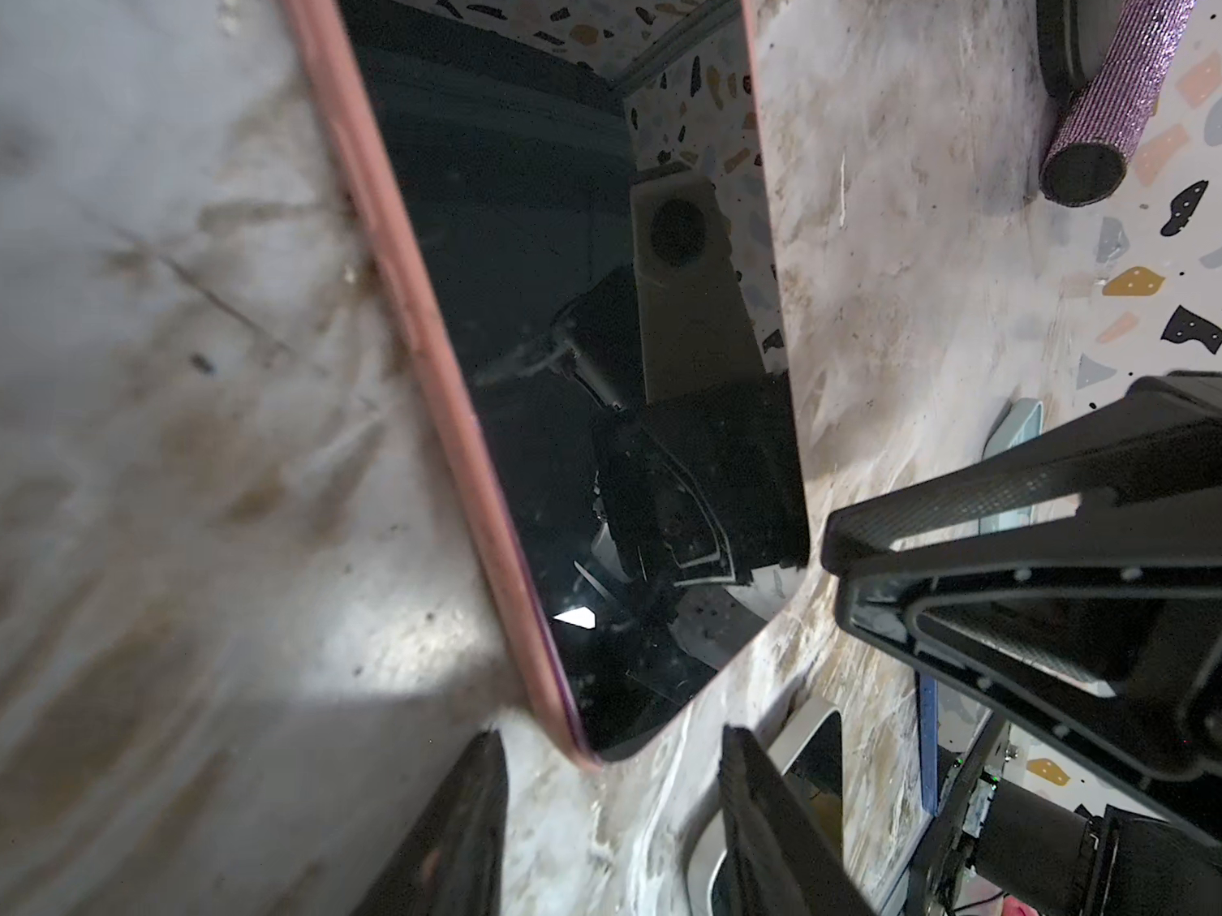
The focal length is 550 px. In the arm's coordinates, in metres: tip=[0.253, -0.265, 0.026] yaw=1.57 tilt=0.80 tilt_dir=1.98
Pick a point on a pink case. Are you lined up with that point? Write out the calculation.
Pink case: at (429, 346)
Going straight down, the gripper lands at: (586, 753)
Error right in the image ≈ -0.024 m
Error up in the image ≈ 0.067 m
Image right, in the arm's axes = (cos(yaw), sin(yaw)) = (cos(1.57), sin(1.57)) = (0.001, 1.000)
Image up, in the arm's axes = (-sin(yaw), cos(yaw)) = (-1.000, 0.001)
Move = error right × image right + error up × image up = -0.024 × (0.001, 1.000) + 0.067 × (-1.000, 0.001) = (-0.067, -0.024) m
New position = tip + move = (0.253, -0.265) + (-0.067, -0.024) = (0.186, -0.289) m
Distance to move = √((-0.067)² + (-0.024)²) = 0.071 m
Lined up (within 0.02 m)? 0.071 ≥ 0.02, so no
